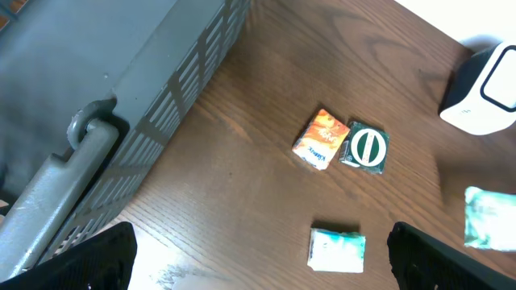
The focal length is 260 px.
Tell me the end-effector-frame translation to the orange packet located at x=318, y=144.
right: 8.2 centimeters; down: 8.9 centimeters; forward: 26.2 centimeters
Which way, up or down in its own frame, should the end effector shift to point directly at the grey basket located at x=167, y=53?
up
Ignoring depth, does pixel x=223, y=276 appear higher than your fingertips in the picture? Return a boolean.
false
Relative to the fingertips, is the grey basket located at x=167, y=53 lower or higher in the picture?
higher
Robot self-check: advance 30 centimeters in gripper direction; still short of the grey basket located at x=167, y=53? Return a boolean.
false
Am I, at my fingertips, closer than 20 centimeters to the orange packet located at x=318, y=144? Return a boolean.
false
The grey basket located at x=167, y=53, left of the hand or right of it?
left
